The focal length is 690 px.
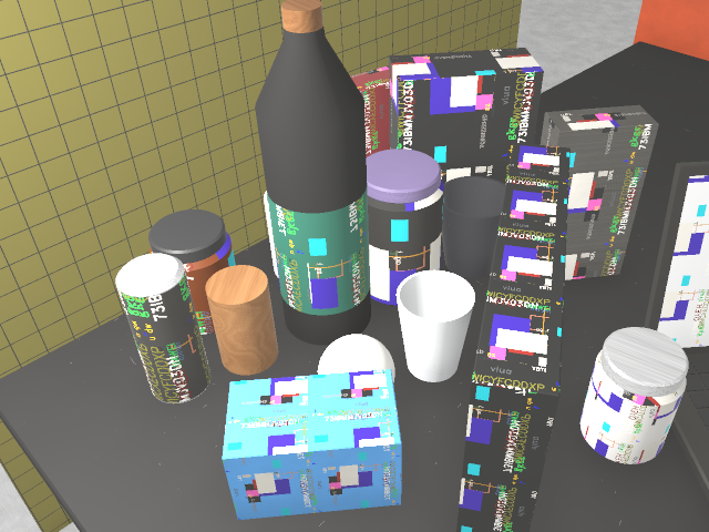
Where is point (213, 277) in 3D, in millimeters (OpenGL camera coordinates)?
(-125, -10, -620)

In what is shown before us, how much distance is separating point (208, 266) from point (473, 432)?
1.045 feet

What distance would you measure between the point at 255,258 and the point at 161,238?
159 millimetres

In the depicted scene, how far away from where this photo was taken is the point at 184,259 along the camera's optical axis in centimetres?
62.7

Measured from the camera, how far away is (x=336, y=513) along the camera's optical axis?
1.739 feet

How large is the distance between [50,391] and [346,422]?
30.4 cm

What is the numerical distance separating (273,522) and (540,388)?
254 millimetres

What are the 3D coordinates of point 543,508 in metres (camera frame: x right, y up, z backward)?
(0.146, -0.187, -0.524)

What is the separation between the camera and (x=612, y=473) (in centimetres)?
54.4

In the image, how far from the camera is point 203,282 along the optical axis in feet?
2.111

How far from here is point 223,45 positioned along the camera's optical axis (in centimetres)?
99.0

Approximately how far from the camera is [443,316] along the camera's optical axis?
640 mm

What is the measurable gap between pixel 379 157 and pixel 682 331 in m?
0.325

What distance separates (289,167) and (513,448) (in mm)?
276

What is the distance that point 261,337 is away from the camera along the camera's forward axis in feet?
2.050

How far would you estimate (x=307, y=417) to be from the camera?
0.505 meters

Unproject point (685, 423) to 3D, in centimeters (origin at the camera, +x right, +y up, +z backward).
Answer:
(27.7, -13.3, -56.4)

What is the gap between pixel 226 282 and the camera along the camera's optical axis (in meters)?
0.614
